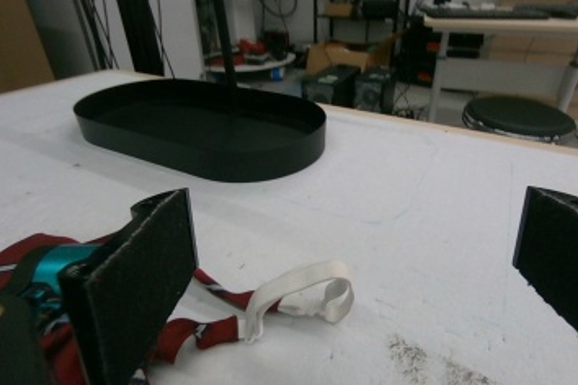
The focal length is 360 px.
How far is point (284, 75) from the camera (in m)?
3.12
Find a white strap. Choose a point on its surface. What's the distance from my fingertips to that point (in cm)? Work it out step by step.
Where the fingertips would meet: pixel (344, 209), depth ≈ 11.2 cm
White strap: pixel (332, 307), depth ≈ 19.4 cm
Ahead = object depth - fingertip depth = 19.4 - 11.2 = 8.2 cm
Right of the fingertips ≈ 0.0 cm
Down from the fingertips ≈ 5.8 cm
Straight-line distance = sqrt(ahead^2 + right^2 + down^2) = sqrt(8.2^2 + 0.0^2 + 5.8^2) = 10.0 cm
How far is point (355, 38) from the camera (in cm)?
306.0
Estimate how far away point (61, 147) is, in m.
0.37
